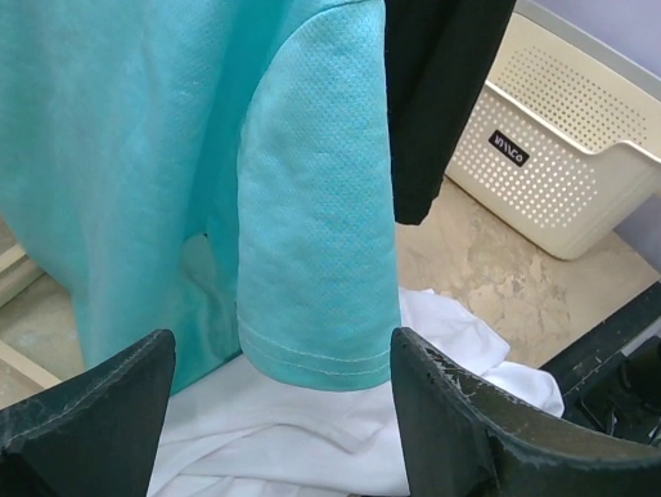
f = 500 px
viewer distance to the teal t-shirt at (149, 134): 186 mm
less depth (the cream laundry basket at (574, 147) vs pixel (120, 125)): pixel (120, 125)
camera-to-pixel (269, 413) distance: 416 mm
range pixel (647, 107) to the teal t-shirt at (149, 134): 825 mm
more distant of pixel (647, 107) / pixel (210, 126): pixel (647, 107)
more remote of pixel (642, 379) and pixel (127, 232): pixel (642, 379)
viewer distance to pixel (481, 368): 520 mm
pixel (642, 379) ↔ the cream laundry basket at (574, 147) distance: 279 mm
